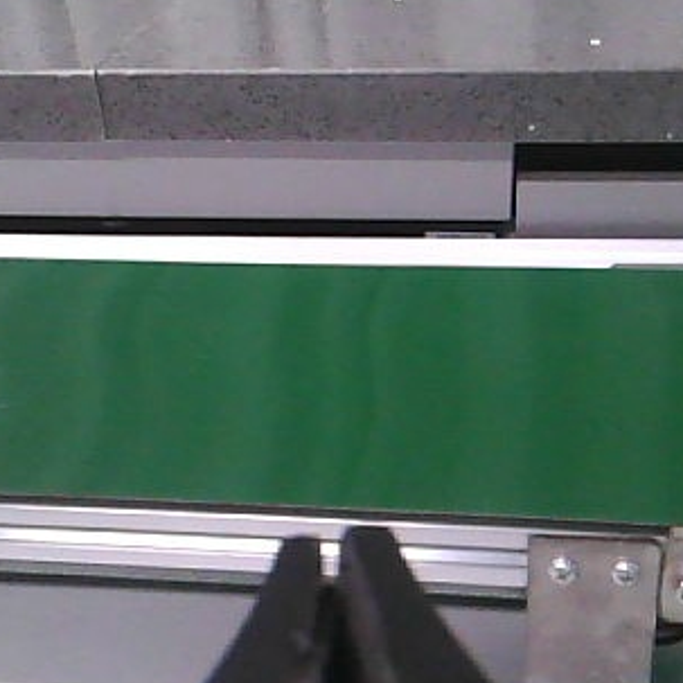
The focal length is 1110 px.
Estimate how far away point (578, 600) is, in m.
0.297
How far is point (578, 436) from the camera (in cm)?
32.6
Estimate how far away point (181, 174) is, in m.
0.622
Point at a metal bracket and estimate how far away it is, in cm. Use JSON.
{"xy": [591, 582], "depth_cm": 29.4}
